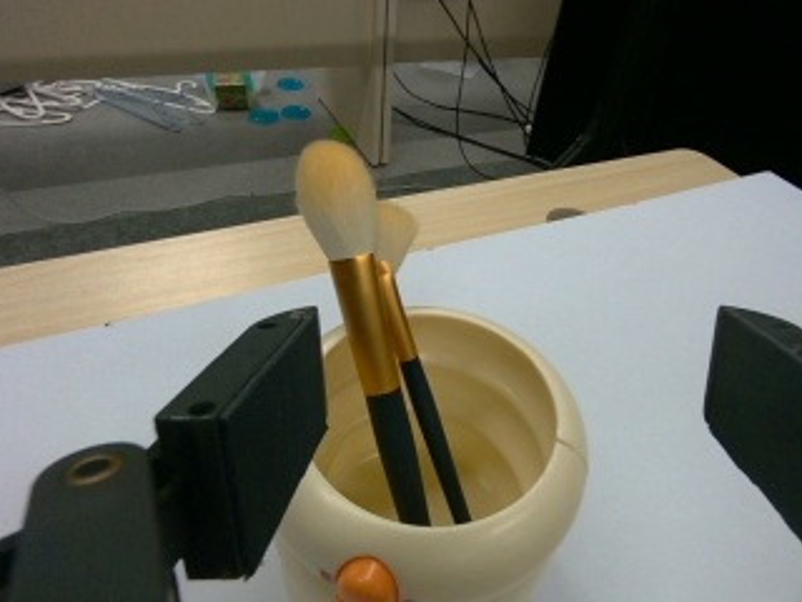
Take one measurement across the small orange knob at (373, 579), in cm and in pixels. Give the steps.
Physical size ≈ 1.5 cm
Opposite edges: (337, 579), (394, 579)
Apparent size = 394 - 337 = 57 px
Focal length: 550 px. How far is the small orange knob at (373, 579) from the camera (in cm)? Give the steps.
Depth = focal length × physical size / apparent size = 550 × 1.5 / 57 = 14.5 cm
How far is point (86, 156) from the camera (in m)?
1.57
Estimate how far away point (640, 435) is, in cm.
29.2
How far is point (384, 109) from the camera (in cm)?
166.0
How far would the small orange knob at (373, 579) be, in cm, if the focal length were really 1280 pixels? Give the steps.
Depth = focal length × physical size / apparent size = 1280 × 1.5 / 57 = 33.7 cm
